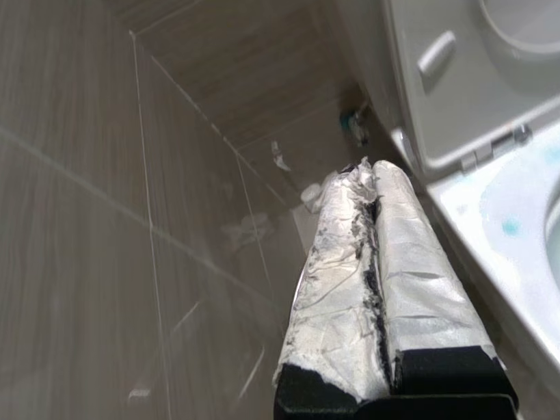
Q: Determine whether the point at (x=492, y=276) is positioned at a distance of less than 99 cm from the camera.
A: Yes
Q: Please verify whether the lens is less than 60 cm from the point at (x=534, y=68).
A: Yes
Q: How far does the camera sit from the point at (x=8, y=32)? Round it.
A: 42 cm
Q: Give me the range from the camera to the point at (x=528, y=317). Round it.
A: 44 cm
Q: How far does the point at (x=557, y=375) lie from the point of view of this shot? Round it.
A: 42 cm
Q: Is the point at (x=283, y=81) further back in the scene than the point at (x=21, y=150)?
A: Yes
